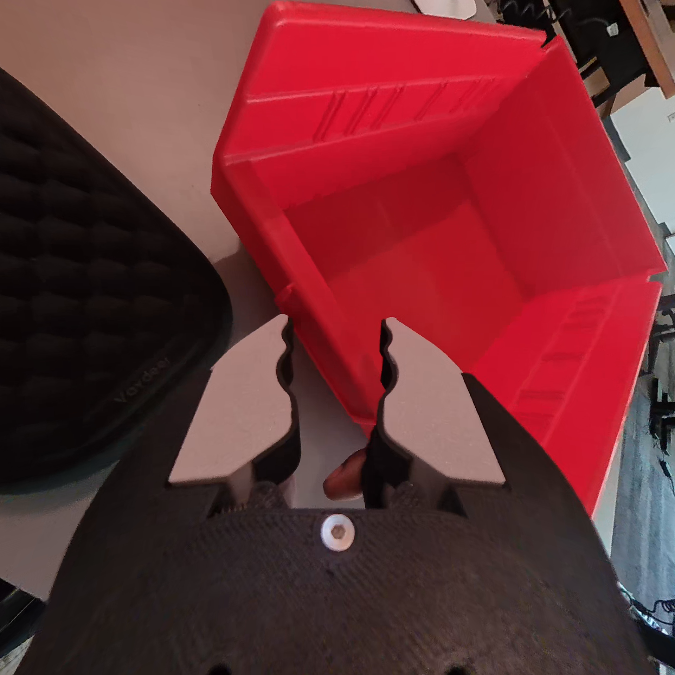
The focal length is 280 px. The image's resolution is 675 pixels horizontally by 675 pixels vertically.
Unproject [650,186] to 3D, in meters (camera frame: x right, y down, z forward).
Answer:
(3.677, -1.772, 3.330)

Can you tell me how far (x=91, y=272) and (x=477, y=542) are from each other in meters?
0.157

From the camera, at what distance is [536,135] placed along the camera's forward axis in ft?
0.816

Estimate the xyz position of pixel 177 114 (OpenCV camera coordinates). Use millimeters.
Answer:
(-95, -132, 168)

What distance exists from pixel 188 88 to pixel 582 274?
358 mm

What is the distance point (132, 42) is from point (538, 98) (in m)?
0.296

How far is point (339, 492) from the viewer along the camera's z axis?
0.399 feet

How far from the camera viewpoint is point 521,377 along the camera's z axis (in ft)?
0.684

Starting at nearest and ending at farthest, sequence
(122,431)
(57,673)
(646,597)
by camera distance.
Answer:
1. (57,673)
2. (122,431)
3. (646,597)

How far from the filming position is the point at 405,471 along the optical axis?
0.069 metres

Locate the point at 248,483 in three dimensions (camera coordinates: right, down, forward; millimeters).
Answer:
(-20, 33, 65)

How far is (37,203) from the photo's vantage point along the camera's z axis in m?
0.114

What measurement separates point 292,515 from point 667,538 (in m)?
3.301

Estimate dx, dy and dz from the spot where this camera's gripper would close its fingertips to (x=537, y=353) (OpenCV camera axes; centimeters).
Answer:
(15.9, 2.1, 8.0)

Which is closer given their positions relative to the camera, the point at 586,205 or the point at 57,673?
the point at 57,673

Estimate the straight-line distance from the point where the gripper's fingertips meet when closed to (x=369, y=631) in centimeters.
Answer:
11.6

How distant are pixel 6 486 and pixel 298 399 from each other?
0.386 feet

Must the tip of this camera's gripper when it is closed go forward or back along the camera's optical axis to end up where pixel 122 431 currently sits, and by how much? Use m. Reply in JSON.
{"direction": "back", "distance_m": 0.029}

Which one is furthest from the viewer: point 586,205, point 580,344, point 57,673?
point 586,205

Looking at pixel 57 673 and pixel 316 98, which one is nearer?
pixel 57 673

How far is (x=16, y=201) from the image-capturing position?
11.1cm

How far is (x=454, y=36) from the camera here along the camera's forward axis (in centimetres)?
13.9

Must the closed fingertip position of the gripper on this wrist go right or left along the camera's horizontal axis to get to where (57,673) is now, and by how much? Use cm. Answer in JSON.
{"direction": "left", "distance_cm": 3.6}

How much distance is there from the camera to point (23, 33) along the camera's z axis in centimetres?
13.8

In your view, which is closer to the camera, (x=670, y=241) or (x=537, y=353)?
(x=537, y=353)

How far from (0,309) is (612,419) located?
272mm

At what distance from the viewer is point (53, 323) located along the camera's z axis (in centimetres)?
10.9
